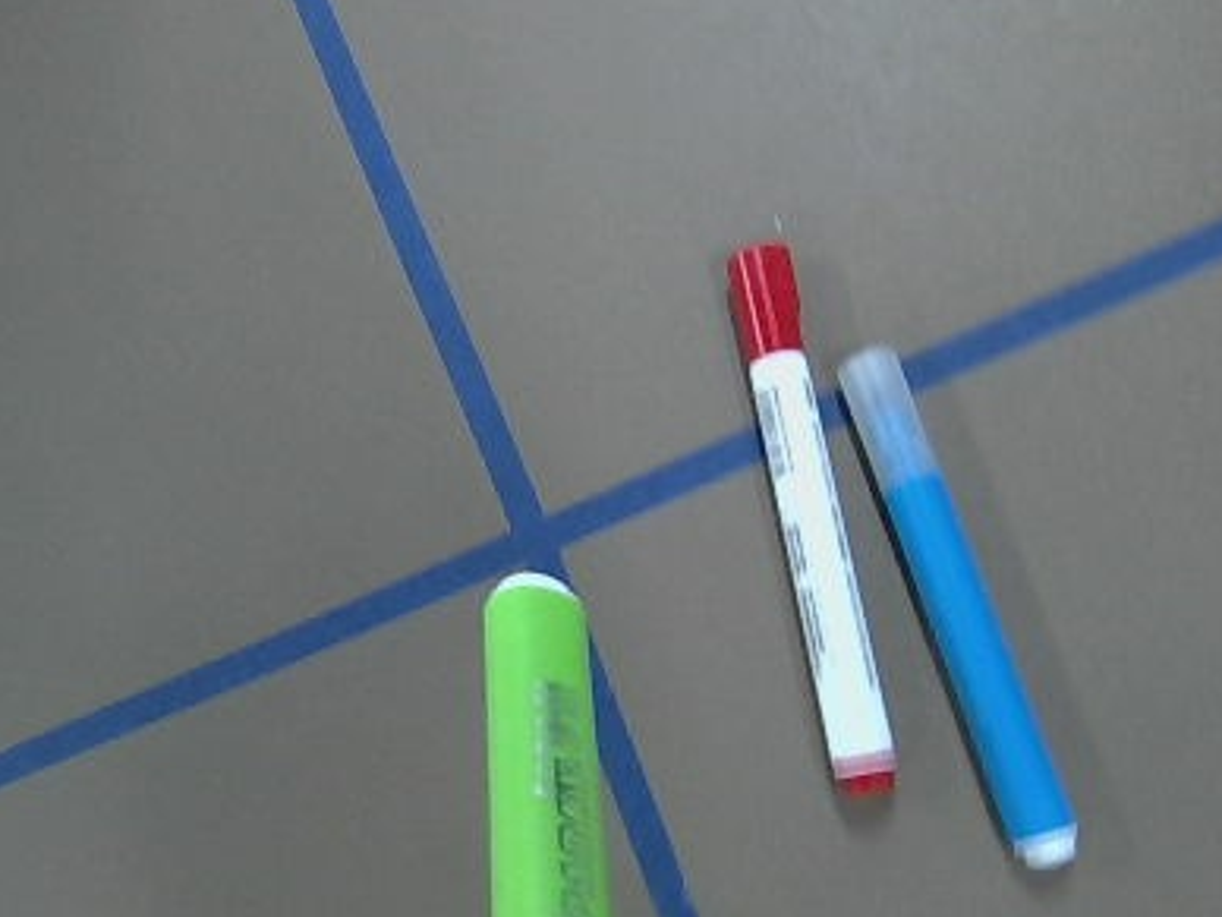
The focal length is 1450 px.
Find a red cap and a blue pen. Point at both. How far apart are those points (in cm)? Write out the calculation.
Red cap: pixel (757, 272), depth: about 38.4 cm
Blue pen: pixel (1018, 767), depth: about 35.2 cm
Gap across the image: about 13.9 cm
Depth gap = 38.4 - 35.2 = 3.2 cm
Distance = sqrt(gap across the image^2 + depth gap^2) = sqrt(13.9^2 + 3.2^2) = 14.3 cm
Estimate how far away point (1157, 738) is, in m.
0.356
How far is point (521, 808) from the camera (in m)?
0.192
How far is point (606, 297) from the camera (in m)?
0.407
